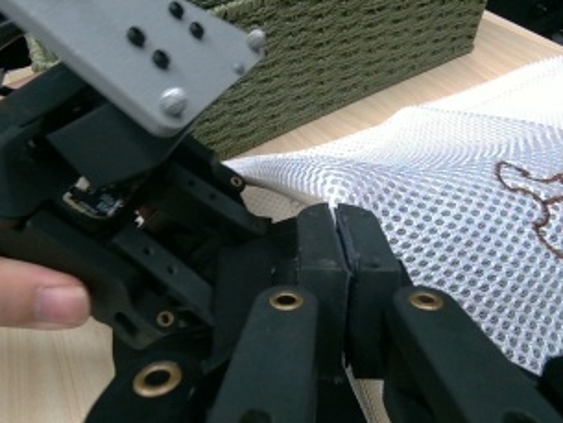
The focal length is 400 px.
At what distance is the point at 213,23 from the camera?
93 mm

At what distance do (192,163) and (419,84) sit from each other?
289 millimetres

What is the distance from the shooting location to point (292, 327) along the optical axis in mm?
81

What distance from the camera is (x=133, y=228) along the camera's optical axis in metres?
0.11

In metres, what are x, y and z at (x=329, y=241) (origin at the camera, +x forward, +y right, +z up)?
(0.113, 0.014, -0.008)

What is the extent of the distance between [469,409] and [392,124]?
0.983 feet

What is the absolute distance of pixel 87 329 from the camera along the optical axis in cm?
25.2

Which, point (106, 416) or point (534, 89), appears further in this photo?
point (534, 89)

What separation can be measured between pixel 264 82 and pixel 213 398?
0.863 feet

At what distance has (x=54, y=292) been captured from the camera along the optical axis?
0.09m

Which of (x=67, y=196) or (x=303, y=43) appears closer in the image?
(x=67, y=196)

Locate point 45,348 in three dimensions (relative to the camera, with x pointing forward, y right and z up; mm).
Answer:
(247, -143, -83)

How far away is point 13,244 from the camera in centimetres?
9.5

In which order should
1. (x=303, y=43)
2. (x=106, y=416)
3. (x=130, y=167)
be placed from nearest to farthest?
(x=106, y=416) → (x=130, y=167) → (x=303, y=43)

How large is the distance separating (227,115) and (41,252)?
22.7 centimetres

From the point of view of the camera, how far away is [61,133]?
0.09m

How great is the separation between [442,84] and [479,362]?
1.189ft

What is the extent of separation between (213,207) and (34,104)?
0.08 m

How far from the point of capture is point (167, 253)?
12.0cm

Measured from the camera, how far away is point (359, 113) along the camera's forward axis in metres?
0.36

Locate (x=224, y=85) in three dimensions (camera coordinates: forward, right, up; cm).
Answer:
(8.6, -1.2, 2.7)

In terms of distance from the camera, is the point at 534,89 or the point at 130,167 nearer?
the point at 130,167

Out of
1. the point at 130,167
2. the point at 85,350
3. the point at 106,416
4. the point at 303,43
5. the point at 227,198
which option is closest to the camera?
the point at 106,416
